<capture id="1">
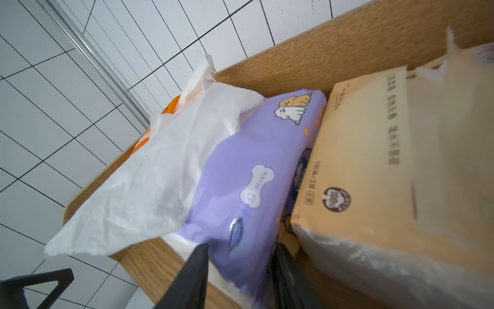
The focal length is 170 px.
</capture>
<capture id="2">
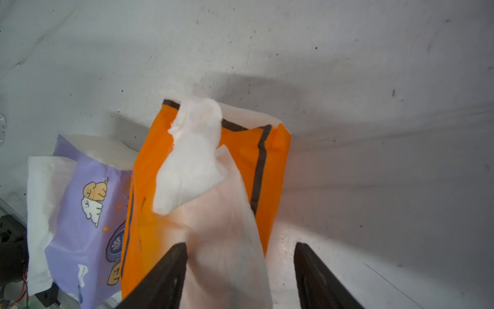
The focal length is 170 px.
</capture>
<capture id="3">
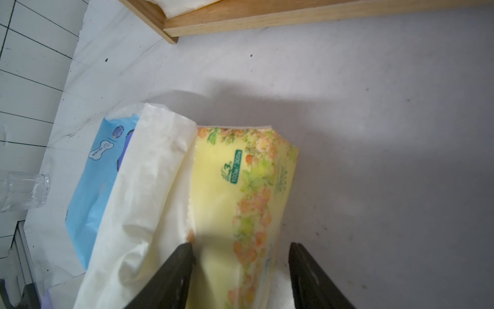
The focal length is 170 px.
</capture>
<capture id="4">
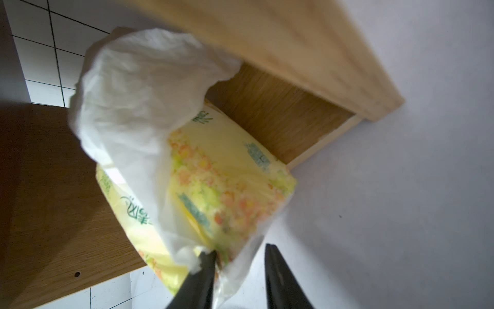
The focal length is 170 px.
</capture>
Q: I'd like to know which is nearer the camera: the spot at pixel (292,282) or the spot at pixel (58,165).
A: the spot at pixel (292,282)
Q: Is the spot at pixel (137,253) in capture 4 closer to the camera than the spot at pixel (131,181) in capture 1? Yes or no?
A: no
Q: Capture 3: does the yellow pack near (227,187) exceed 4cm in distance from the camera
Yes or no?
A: yes
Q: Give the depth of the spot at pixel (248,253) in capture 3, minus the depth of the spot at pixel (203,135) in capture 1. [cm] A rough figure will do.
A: -4cm
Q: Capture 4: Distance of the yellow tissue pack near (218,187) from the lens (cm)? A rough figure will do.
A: approx. 8cm
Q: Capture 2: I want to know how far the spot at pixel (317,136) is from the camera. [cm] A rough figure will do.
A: approx. 14cm
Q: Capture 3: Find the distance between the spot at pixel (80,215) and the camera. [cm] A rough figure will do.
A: approx. 15cm
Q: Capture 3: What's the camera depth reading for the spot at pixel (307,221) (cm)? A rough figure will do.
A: approx. 11cm
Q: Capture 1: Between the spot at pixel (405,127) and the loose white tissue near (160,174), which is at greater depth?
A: the loose white tissue near (160,174)
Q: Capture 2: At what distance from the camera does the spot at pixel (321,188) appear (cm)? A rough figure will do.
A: approx. 14cm
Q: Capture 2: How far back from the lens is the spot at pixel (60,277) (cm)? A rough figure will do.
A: approx. 16cm
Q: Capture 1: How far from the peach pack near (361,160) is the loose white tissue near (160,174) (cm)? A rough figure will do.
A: approx. 11cm
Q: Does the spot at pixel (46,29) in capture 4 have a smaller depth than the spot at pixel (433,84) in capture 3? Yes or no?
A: no
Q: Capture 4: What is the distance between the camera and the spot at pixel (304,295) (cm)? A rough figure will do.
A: approx. 6cm
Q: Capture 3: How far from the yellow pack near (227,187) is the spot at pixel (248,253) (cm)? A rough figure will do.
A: approx. 3cm
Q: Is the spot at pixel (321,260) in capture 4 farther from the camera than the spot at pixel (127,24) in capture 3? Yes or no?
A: no
